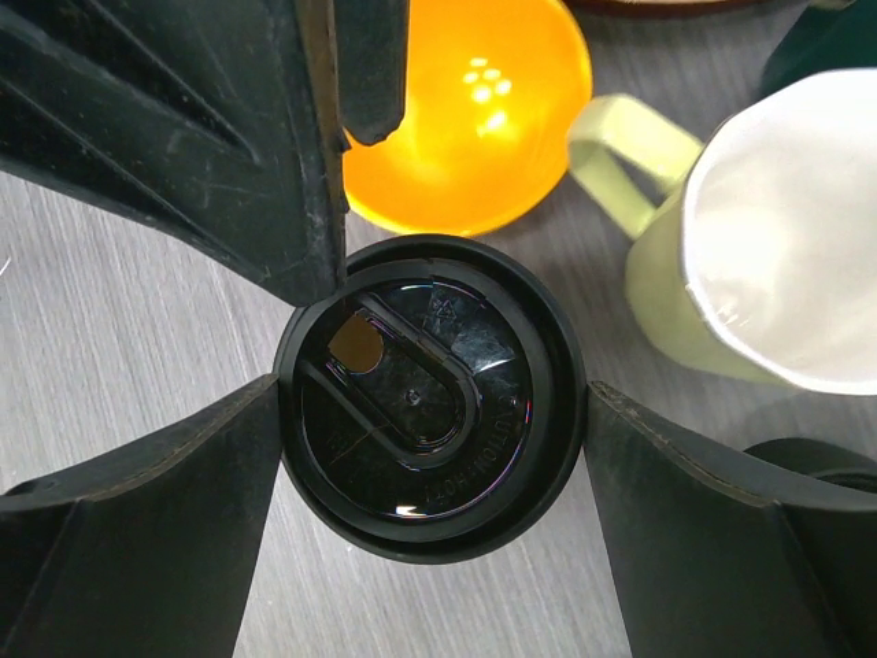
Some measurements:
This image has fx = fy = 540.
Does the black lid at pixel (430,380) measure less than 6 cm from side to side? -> nope
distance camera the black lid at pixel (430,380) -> ~13.9 cm
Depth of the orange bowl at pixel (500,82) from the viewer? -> ~23.2 cm
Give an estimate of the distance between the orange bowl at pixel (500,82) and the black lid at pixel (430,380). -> ~15.4 cm
